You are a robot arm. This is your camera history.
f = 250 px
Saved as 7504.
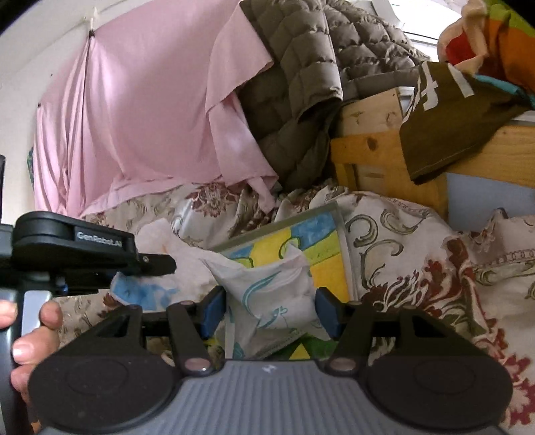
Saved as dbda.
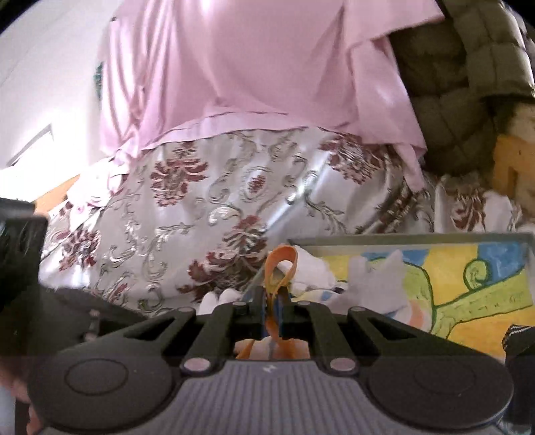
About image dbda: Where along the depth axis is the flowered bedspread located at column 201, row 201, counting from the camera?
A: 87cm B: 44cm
B
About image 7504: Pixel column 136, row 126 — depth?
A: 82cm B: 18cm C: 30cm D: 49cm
A
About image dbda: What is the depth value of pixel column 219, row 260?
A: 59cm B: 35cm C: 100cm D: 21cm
B
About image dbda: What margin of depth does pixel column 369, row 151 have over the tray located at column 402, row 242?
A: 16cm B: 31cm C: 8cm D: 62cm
A
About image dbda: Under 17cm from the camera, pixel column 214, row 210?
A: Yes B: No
B
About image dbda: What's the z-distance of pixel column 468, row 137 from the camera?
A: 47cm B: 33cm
B
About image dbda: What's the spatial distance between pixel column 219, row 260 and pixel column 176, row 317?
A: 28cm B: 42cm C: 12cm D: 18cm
A
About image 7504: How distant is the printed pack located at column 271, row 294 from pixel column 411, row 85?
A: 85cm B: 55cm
B
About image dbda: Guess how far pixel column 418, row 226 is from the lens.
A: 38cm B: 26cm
A
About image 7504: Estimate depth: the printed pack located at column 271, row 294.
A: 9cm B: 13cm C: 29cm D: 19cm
B
